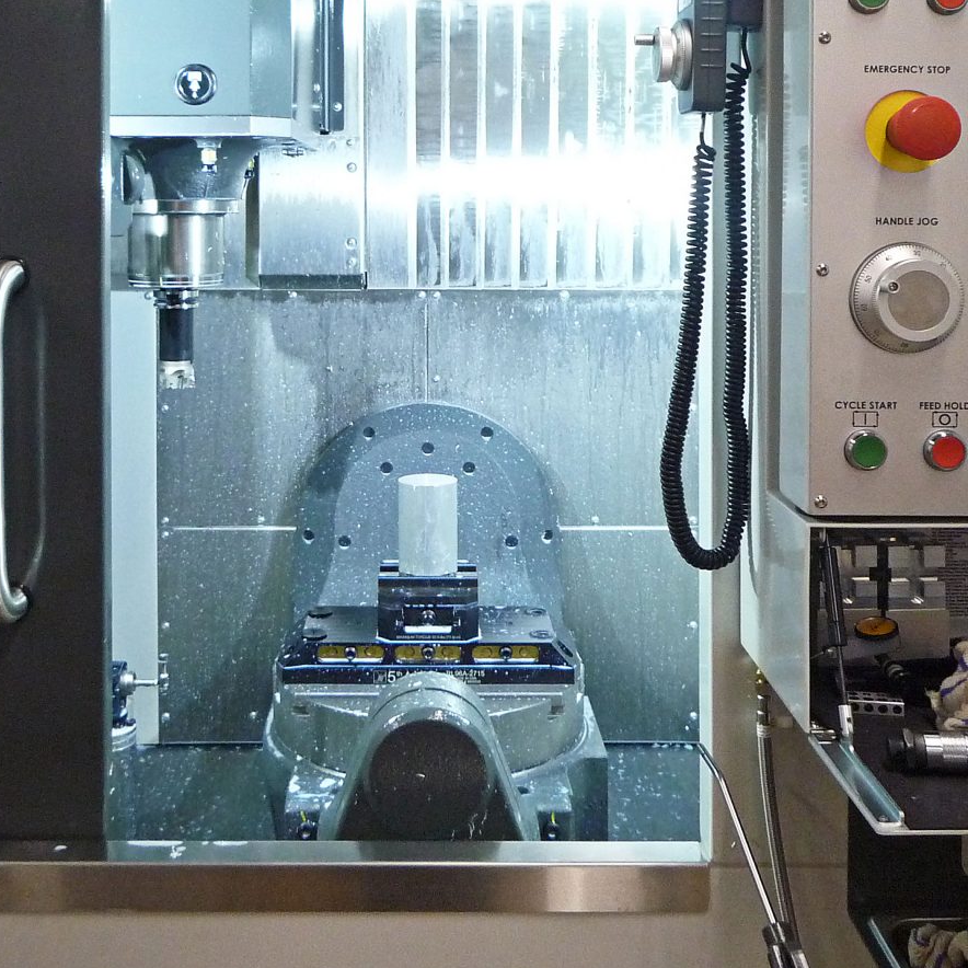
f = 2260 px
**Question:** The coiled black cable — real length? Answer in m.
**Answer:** 0.38 m

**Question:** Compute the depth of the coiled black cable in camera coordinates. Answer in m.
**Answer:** 1.66 m

